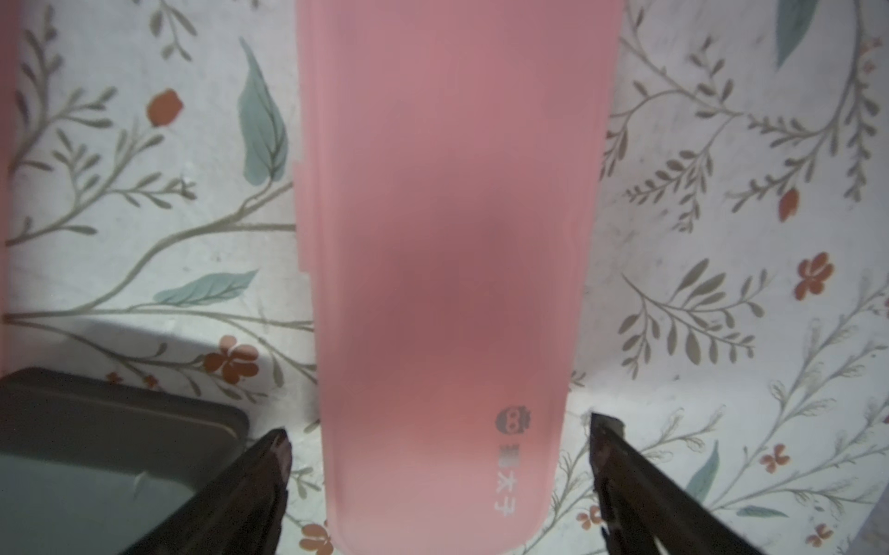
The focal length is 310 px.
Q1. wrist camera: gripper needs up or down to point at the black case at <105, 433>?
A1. Up

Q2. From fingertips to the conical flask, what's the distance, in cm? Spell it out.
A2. Not in this picture

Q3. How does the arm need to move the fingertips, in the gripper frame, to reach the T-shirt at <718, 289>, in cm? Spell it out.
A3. T-shirt not visible

